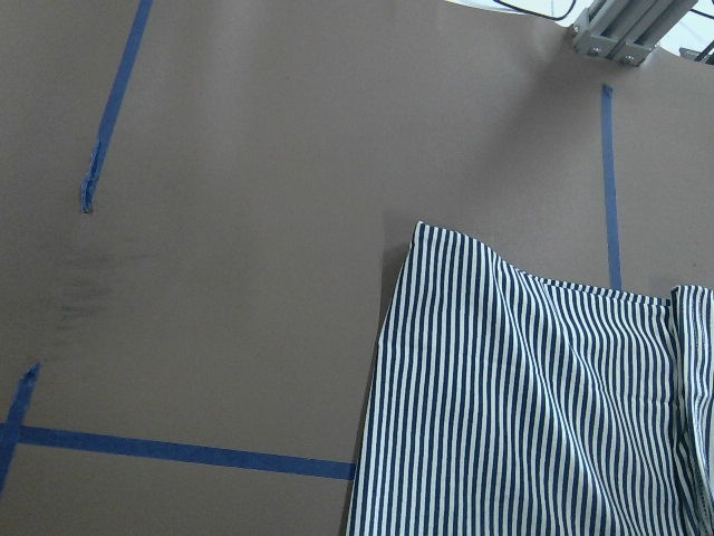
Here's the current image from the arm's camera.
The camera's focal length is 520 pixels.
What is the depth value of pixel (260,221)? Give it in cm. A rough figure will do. Maybe 37 cm.
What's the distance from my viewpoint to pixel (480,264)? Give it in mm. Depth: 380 mm.
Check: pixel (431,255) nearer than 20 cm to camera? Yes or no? No
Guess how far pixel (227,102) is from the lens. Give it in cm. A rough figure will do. 40 cm, roughly.
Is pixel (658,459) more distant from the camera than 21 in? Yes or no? No
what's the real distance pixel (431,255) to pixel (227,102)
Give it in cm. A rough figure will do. Roughly 19 cm.
